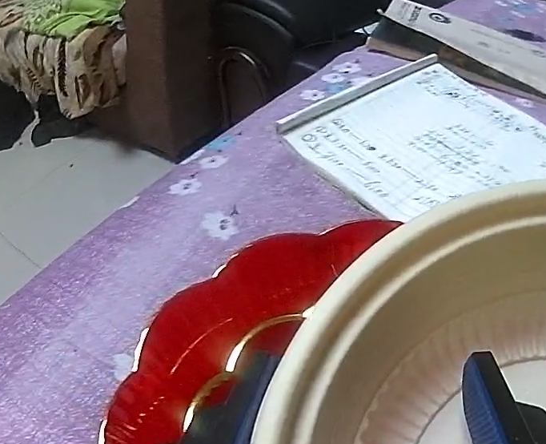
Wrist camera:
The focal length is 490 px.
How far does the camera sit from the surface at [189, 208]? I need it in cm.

28.4

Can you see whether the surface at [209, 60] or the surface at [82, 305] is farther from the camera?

surface at [209, 60]

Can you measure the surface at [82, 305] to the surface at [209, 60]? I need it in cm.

130.4

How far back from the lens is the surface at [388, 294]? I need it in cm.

10.3

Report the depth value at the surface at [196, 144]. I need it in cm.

157.7

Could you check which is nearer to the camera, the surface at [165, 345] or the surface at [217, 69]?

surface at [165, 345]

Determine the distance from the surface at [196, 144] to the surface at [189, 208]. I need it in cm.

133.0

